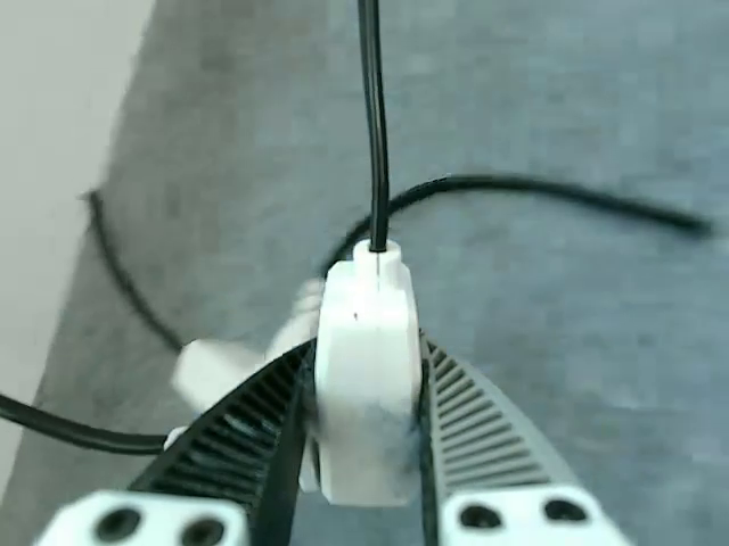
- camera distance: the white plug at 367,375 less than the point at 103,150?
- Yes.
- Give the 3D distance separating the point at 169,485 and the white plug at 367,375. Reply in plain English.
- The distance from the point at 169,485 to the white plug at 367,375 is 4.4cm.
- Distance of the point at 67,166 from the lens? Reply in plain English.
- The camera is separated from the point at 67,166 by 24.5cm.
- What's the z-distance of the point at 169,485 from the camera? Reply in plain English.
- The camera is separated from the point at 169,485 by 8.1cm.
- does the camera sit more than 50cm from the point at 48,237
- No.
